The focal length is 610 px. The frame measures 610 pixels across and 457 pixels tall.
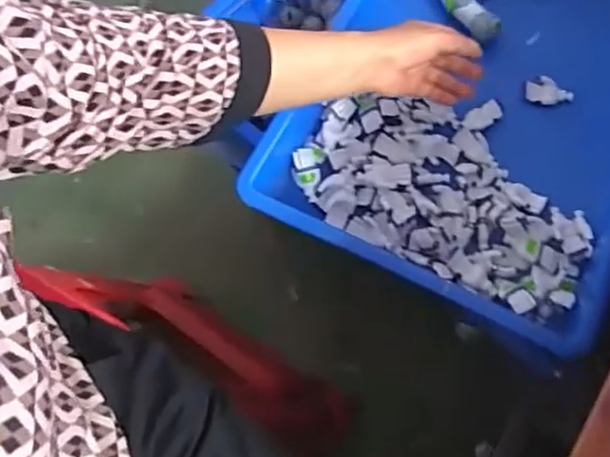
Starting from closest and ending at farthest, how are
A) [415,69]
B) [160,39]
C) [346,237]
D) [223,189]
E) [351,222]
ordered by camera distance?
[160,39] < [415,69] < [346,237] < [351,222] < [223,189]

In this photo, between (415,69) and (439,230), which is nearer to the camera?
(415,69)

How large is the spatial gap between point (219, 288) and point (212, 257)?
0.057 m

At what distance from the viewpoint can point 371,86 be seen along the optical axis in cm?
52.5

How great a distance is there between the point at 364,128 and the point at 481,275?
0.679ft

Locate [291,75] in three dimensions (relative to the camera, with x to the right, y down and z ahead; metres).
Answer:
(-0.008, -0.124, 0.492)

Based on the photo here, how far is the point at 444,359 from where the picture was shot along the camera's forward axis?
103.8 cm

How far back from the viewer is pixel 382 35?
520 mm

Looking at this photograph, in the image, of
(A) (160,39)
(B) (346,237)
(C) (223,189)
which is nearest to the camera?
(A) (160,39)

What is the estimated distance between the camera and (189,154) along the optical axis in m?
1.159

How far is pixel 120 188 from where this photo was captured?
1.205 m

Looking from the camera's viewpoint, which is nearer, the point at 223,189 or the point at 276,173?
the point at 276,173

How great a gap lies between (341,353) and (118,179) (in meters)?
0.511

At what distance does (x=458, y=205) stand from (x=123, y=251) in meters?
0.756

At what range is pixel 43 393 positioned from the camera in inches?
11.01

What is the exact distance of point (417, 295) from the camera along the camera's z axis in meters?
1.065

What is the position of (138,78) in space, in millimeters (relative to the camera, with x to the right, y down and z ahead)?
(-101, -96, 401)

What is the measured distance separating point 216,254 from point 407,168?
2.027ft

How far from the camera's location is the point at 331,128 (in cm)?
69.5

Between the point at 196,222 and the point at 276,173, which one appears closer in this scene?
the point at 276,173

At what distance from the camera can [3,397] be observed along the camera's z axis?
253 mm

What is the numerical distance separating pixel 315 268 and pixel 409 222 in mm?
516

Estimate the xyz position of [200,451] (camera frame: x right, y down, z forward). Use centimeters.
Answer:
(-6.1, 13.9, 45.0)
